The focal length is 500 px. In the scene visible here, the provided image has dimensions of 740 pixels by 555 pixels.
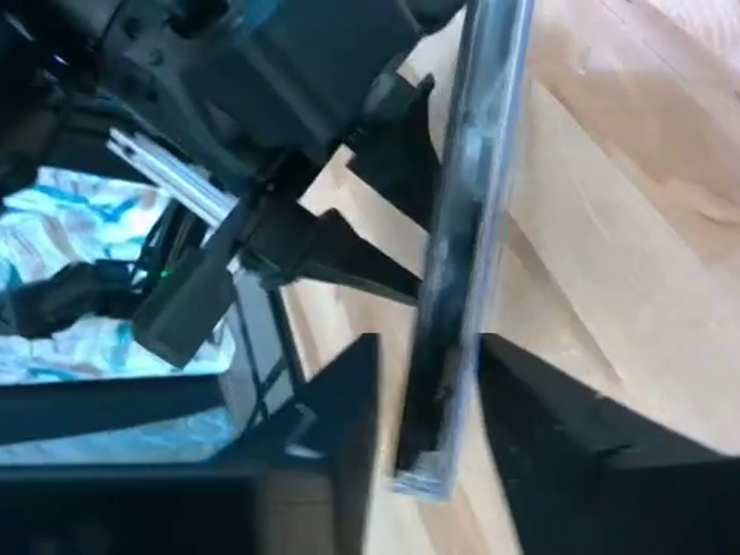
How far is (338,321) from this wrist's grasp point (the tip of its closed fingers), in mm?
210

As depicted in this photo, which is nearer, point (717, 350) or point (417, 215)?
point (717, 350)

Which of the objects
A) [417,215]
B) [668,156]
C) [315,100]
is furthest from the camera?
[417,215]

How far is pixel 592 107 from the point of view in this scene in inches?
7.32

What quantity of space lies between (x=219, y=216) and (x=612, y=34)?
31.5 cm

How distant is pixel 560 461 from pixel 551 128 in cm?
16.4

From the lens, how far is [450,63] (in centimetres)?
25.1

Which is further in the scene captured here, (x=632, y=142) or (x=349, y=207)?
(x=349, y=207)

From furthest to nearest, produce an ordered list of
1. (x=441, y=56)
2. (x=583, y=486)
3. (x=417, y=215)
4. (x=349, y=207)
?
(x=349, y=207) > (x=441, y=56) > (x=417, y=215) > (x=583, y=486)

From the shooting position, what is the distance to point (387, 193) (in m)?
0.208

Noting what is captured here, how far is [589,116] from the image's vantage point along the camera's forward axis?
7.35 inches

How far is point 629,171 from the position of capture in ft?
0.564

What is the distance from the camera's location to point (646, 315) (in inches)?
6.40

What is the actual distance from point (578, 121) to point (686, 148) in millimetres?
44

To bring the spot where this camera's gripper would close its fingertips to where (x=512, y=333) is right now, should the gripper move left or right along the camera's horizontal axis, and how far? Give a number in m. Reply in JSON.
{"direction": "right", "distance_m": 0.044}

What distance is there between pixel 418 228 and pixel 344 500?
0.675ft

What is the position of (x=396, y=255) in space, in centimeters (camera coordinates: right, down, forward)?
(1.5, -1.2, 27.5)

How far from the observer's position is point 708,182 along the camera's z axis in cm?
15.1

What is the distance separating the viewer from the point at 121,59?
15.2cm

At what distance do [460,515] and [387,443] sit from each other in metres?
0.059

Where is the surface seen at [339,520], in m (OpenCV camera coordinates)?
(-0.004, 0.030, 0.063)

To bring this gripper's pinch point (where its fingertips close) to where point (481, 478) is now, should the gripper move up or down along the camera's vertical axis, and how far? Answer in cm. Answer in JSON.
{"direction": "down", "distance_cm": 6.7}

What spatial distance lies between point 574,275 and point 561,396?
0.404ft

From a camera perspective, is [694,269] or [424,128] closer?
[694,269]

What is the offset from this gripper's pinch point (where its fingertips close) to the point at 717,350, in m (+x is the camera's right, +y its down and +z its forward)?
(0.089, 0.003, 0.036)

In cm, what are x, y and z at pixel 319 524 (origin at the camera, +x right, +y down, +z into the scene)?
(-0.5, 2.6, 5.2)

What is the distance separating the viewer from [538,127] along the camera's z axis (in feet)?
0.672
